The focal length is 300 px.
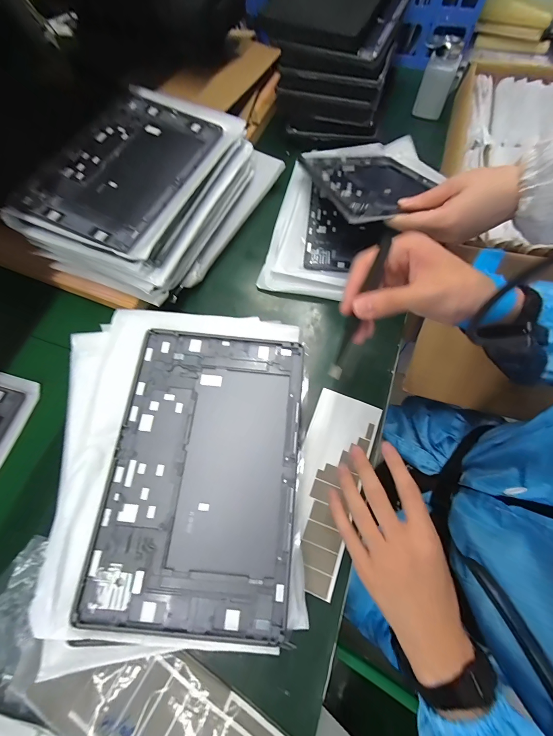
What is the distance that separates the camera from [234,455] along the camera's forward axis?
0.961 feet

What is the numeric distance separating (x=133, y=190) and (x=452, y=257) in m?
0.395

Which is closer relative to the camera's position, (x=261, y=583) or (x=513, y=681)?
(x=261, y=583)

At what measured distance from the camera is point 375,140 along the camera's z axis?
0.518 meters

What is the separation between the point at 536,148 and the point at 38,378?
0.631 m

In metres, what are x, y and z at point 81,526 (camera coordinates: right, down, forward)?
(-0.164, 0.133, 0.257)

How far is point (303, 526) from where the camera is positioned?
0.346 meters

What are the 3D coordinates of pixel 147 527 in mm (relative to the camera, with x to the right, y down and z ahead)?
(-112, 137, 263)

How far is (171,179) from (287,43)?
0.292 metres

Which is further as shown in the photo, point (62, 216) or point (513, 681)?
point (62, 216)

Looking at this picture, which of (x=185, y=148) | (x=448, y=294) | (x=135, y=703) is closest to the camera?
(x=448, y=294)

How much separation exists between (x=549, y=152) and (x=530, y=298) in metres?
0.130

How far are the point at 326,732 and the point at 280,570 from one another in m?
0.653

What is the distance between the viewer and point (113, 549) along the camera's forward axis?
0.838 ft

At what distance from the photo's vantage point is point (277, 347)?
321 millimetres

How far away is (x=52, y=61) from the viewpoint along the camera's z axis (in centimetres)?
79.2

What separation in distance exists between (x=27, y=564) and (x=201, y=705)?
8.93 inches

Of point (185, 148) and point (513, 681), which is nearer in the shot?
point (513, 681)

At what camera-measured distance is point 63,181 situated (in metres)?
0.385

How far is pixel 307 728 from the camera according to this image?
287 mm

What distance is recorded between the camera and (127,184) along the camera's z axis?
396mm

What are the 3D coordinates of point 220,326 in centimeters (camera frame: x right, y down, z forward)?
(-6.1, -4.6, 32.5)

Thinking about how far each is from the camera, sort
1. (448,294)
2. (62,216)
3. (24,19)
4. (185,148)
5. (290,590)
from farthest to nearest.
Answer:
(24,19), (185,148), (62,216), (290,590), (448,294)
